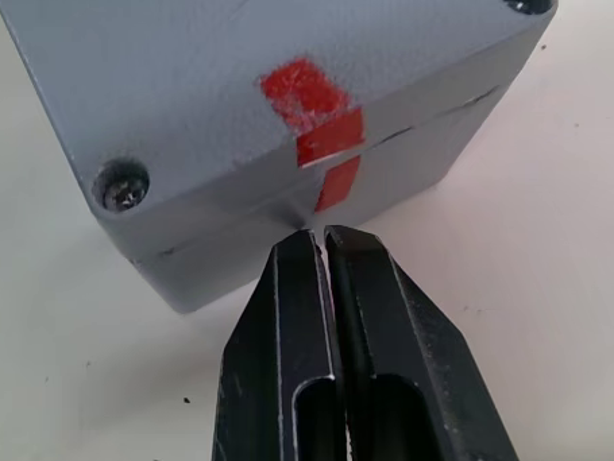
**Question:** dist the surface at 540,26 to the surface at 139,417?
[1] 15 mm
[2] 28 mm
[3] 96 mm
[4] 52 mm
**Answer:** 3

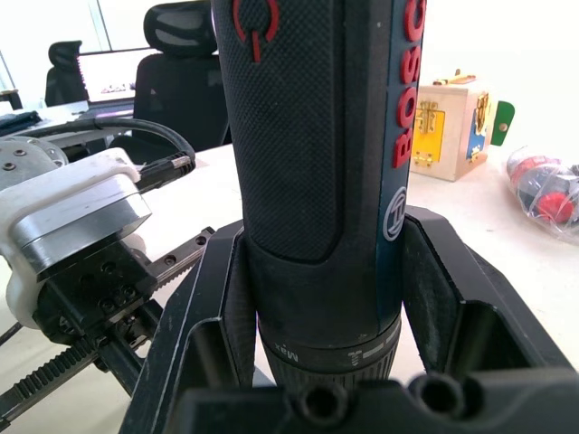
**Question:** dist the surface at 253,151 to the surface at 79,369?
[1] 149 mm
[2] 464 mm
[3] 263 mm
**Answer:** 1

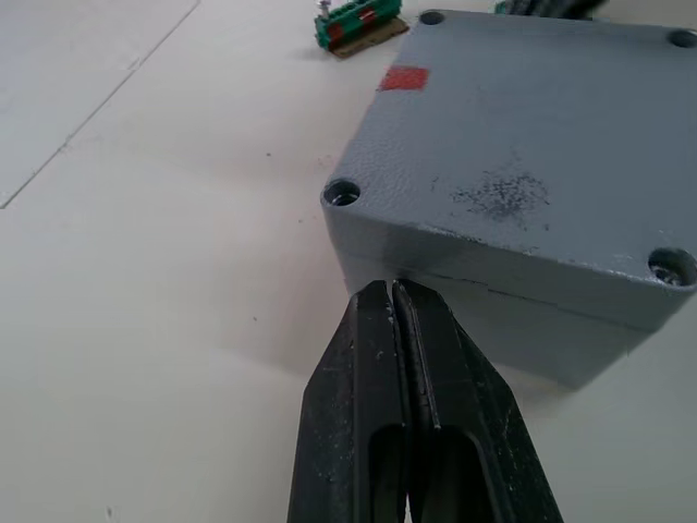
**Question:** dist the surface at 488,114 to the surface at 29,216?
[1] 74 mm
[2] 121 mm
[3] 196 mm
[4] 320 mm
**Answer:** 3

